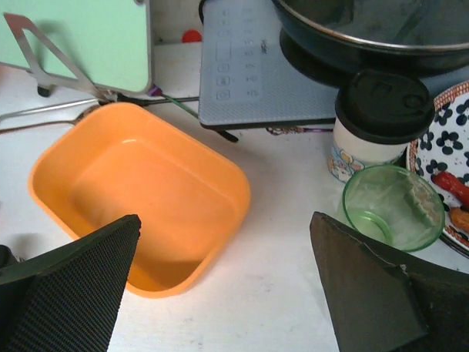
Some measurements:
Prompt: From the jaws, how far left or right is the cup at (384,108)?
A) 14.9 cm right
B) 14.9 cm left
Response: A

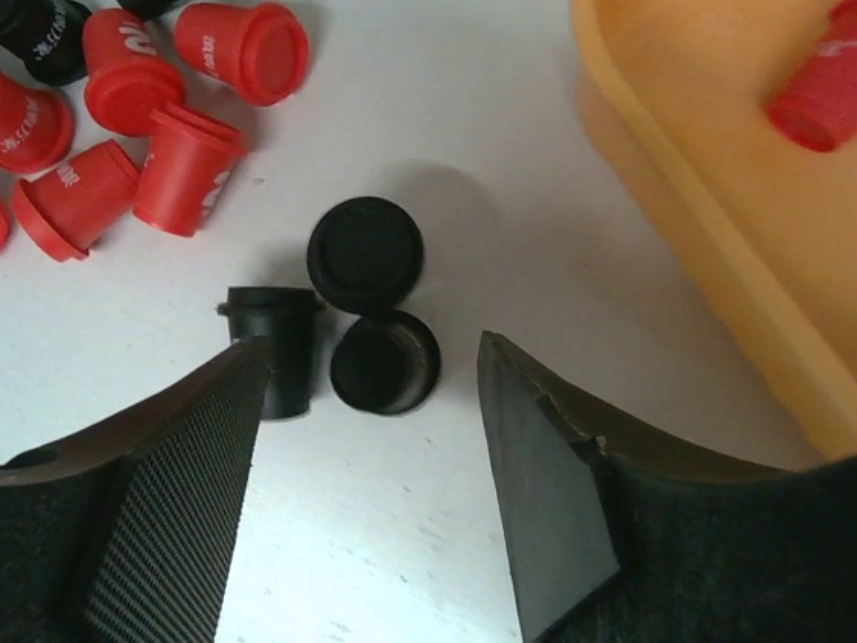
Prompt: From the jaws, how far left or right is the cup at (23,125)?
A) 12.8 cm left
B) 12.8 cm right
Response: A

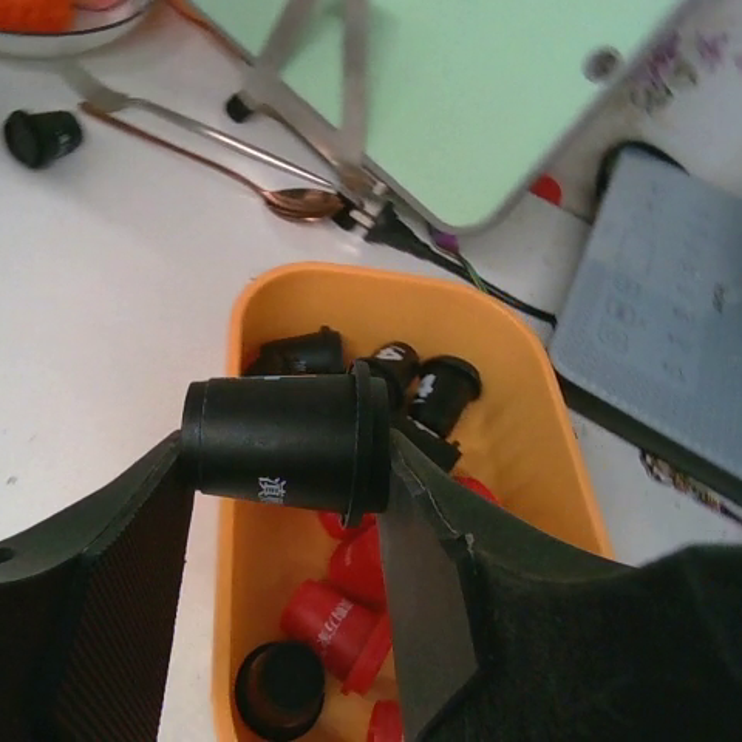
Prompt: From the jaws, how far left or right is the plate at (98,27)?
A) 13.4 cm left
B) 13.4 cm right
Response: A

